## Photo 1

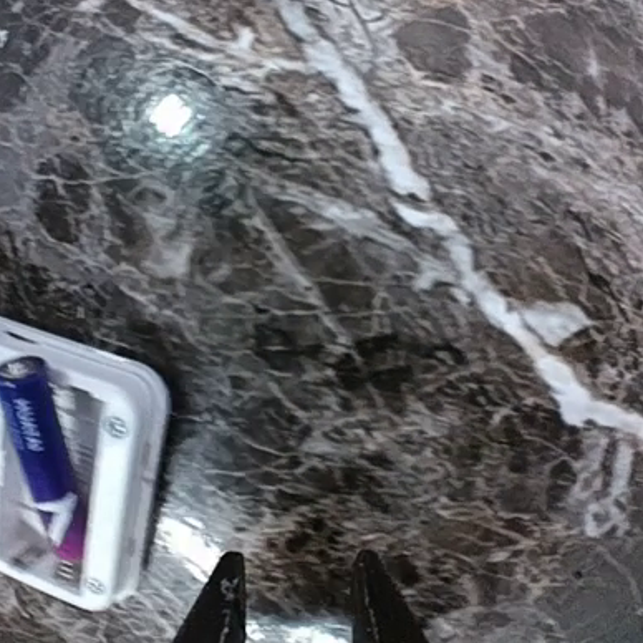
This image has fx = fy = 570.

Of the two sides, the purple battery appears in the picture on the left.
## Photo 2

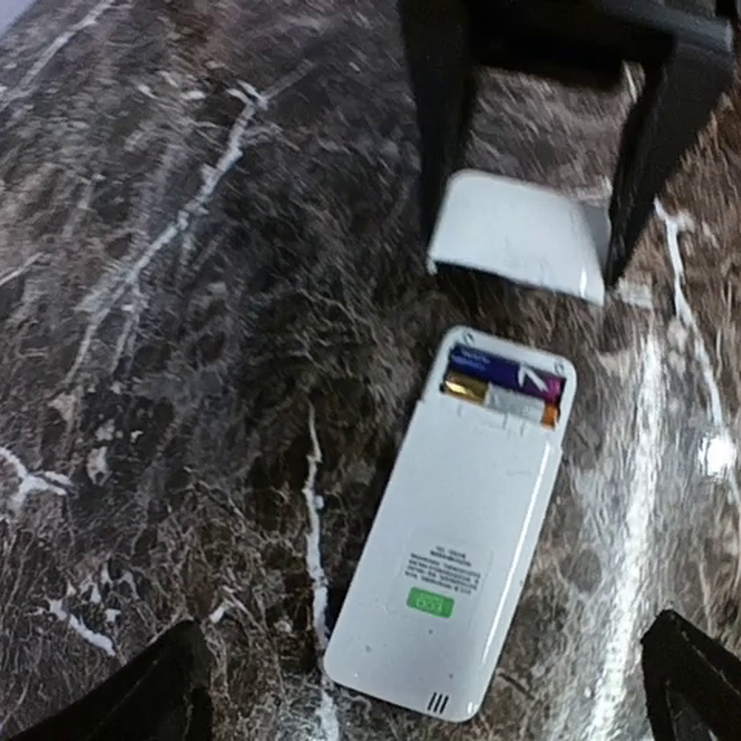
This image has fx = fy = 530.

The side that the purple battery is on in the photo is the right.
